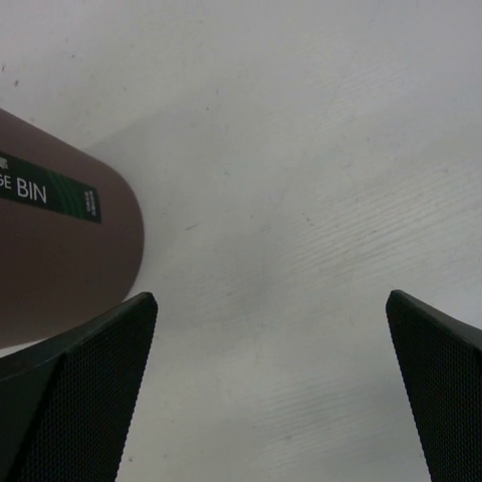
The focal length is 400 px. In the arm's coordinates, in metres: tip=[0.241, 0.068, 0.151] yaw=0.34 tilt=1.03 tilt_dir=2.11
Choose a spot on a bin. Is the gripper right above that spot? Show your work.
Bin: pixel (27, 252)
Going straight down, the gripper lands at: (334, 295)
Gap right in the image: about -0.147 m
Gap up in the image: about 0.022 m
Image right, in the arm's axes = (cos(yaw), sin(yaw)) = (cos(0.34), sin(0.34)) = (0.943, 0.333)
Image up, in the arm's axes = (-sin(yaw), cos(yaw)) = (-0.333, 0.943)
Move = gap right * image right + gap up * image up = -0.147 * (0.943, 0.333) + 0.022 * (-0.333, 0.943) = (-0.146, -0.028) m
Goal = tip + move = (0.241, 0.068) + (-0.146, -0.028) = (0.095, 0.040) m
Length of the move = sqrt((-0.146)^2 + (-0.028)^2) = 0.149 m
Lined up (within 0.02 m)? 0.149 >= 0.02, so no
